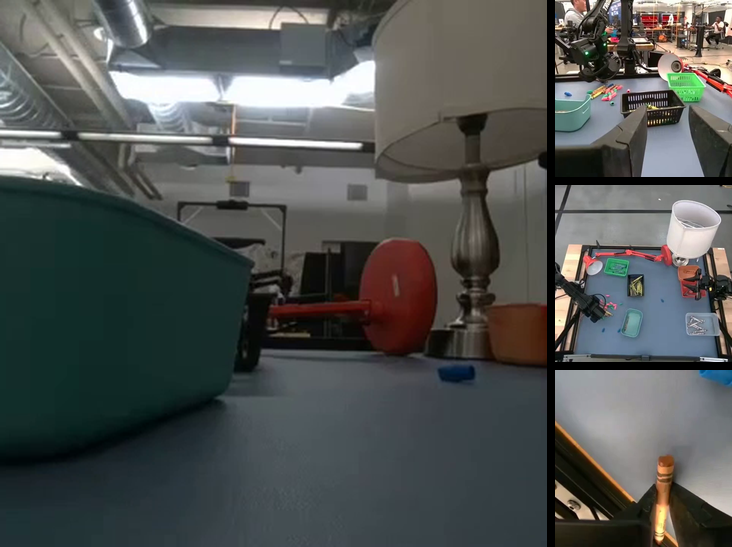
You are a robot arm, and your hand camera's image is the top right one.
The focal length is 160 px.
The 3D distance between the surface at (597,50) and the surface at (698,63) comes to 140.4 inches.
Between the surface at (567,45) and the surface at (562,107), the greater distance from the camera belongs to the surface at (567,45).
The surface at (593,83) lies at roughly 28.0 inches from the camera.
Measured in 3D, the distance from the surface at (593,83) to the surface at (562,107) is 9.9 inches.
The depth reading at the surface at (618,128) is 2.9 inches.
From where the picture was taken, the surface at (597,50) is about 22.0 inches away.
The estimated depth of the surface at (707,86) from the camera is 25.0 inches.
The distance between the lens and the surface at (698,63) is 148.4 inches.
